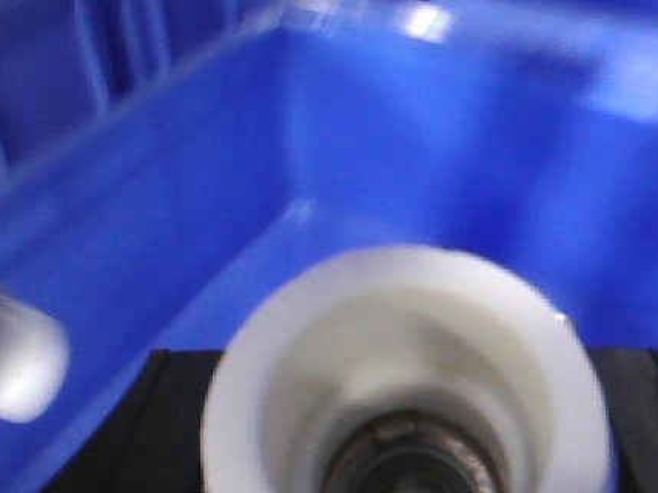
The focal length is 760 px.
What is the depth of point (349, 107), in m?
0.512
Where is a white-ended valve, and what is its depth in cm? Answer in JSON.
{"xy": [407, 436], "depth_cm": 10.7}
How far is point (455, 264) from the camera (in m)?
0.102
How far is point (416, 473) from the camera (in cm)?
10.4
